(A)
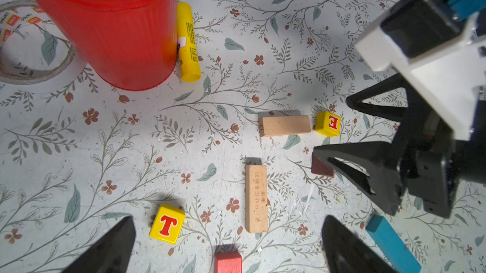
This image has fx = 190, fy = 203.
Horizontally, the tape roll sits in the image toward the left.
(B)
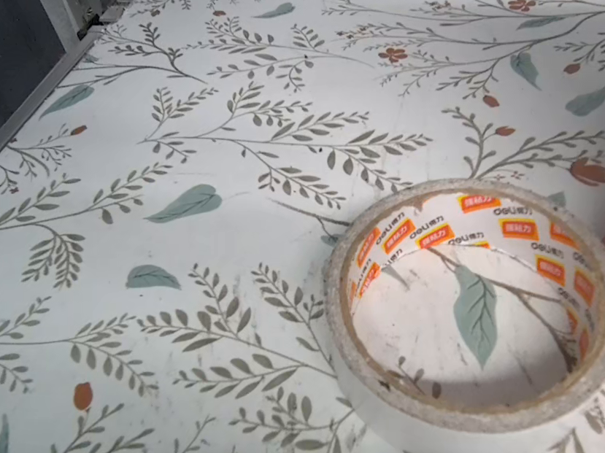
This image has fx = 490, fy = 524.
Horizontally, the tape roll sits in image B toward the right.
